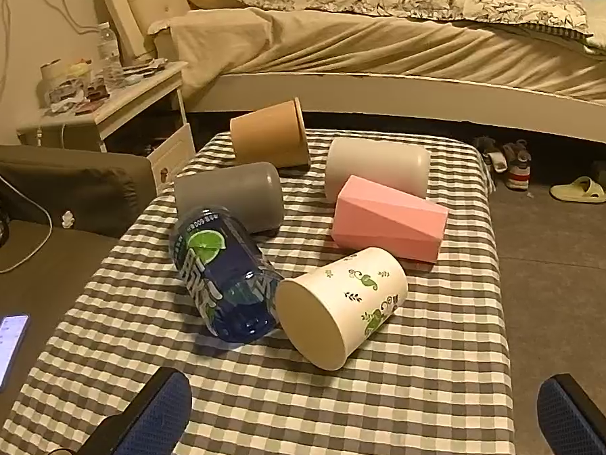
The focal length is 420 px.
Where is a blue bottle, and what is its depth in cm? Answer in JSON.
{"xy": [229, 278], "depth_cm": 28.1}
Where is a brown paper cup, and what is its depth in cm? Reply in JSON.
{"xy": [266, 135], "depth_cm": 46.8}
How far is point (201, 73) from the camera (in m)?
1.293
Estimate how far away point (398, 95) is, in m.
1.277
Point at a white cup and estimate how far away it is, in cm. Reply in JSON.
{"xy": [334, 306], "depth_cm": 26.3}
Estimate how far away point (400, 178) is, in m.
0.407
